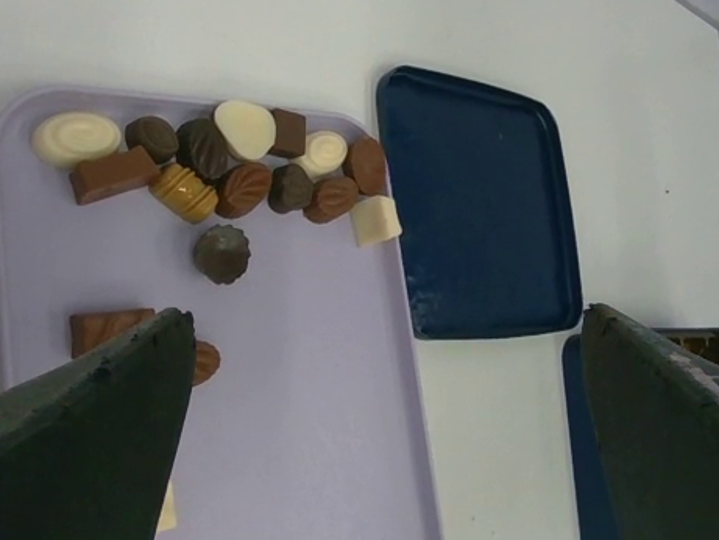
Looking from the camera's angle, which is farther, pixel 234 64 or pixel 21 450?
pixel 234 64

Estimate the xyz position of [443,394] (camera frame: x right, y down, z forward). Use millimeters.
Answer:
(55, 80, 438)

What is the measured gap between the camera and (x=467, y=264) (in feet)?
1.530

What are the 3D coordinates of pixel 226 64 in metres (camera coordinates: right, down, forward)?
(-0.074, -0.116, 0.378)

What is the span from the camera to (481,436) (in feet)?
1.478

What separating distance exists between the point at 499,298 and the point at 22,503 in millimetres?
422

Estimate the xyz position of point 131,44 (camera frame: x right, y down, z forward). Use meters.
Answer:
(-0.117, -0.116, 0.347)

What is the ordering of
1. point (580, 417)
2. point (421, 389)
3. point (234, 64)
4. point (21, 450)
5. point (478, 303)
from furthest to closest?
1. point (580, 417)
2. point (478, 303)
3. point (421, 389)
4. point (234, 64)
5. point (21, 450)

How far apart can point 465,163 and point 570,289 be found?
0.447ft

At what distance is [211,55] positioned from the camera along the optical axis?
0.373 metres

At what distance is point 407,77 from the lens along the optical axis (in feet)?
1.506

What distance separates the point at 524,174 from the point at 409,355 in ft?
0.635

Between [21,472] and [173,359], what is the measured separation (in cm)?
5.4

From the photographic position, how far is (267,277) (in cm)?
37.1

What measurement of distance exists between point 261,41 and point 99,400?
0.331 m

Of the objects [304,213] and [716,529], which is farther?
[304,213]

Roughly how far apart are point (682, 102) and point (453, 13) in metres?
0.355

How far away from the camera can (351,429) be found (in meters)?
0.389

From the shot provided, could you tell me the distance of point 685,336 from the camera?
1.748ft

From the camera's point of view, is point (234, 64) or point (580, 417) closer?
point (234, 64)

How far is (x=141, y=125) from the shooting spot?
0.327 m

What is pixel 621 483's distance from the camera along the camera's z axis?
12.0 cm

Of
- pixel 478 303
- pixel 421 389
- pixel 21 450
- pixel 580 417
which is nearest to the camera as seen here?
pixel 21 450
